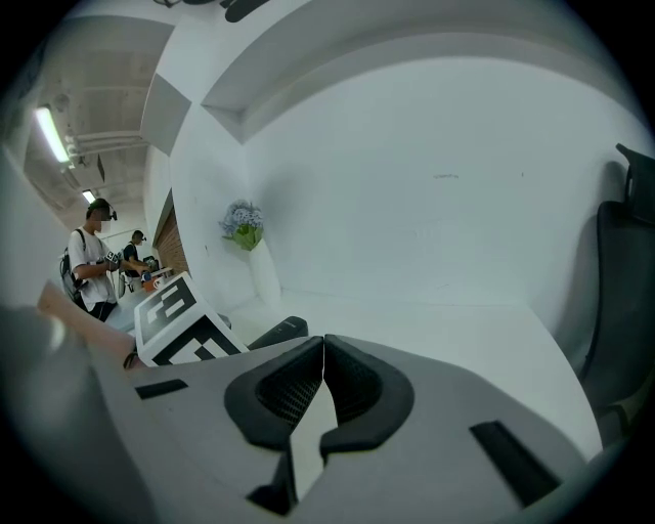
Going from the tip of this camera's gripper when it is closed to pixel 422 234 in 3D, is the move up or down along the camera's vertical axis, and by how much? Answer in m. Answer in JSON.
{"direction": "up", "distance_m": 0.104}

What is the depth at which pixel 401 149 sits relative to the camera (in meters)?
0.261

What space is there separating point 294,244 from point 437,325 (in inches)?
16.90

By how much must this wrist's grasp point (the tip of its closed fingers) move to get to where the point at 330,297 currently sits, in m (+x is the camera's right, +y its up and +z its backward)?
(0.015, -0.063, -0.350)

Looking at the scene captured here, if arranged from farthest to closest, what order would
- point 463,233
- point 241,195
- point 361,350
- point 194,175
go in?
point 241,195 > point 194,175 > point 463,233 > point 361,350

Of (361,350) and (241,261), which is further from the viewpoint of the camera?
(241,261)

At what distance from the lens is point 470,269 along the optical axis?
0.261 meters

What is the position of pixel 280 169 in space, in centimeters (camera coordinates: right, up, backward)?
(-13.8, 26.7, -41.2)

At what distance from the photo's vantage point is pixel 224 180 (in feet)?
1.381

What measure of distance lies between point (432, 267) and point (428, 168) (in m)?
0.209

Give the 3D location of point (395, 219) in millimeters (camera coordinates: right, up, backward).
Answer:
(148, 86, -314)

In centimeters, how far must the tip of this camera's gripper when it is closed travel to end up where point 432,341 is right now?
25.3

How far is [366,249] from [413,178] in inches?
7.41

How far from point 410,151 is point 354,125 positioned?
141mm

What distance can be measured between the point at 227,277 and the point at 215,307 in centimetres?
10.4

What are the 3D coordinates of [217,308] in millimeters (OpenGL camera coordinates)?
(-351, -159, -421)

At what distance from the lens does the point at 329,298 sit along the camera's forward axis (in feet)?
1.478

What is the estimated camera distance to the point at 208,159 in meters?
0.366

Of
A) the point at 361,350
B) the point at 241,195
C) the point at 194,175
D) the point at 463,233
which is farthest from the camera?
the point at 241,195

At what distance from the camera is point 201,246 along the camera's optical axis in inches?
14.88

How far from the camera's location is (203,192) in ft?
1.213

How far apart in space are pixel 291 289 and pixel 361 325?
30.9 cm

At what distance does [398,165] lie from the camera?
275 millimetres

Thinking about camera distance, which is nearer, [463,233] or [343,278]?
[463,233]

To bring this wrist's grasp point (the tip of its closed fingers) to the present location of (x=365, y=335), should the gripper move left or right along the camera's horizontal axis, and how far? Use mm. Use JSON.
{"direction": "right", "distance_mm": 84}

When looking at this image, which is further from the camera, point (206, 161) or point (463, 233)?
point (206, 161)

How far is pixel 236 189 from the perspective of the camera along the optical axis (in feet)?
1.509
